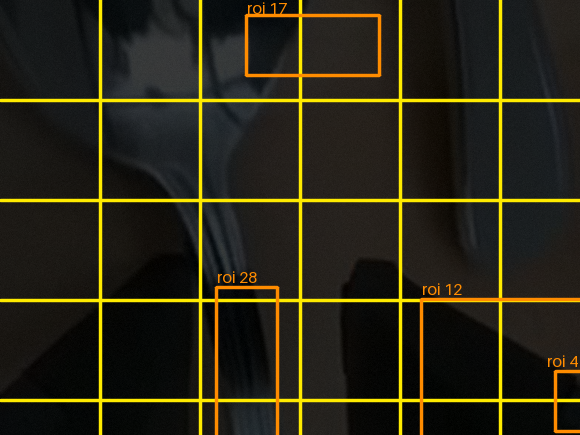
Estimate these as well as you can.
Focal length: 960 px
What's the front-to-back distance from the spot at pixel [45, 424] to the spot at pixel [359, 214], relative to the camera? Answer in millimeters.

Roughly 46 millimetres.

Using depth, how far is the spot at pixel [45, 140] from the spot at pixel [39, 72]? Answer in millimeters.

Roughly 10 millimetres.

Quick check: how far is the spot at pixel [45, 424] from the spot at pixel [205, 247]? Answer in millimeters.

Roughly 30 millimetres.

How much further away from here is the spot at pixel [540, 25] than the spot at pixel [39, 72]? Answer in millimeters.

Roughly 43 millimetres.

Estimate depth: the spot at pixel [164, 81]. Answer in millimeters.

Roughly 83 millimetres.

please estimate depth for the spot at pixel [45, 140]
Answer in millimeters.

Roughly 87 millimetres.

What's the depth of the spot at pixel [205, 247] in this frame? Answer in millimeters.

Roughly 92 millimetres.

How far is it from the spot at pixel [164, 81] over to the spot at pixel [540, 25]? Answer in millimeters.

Roughly 58 millimetres.

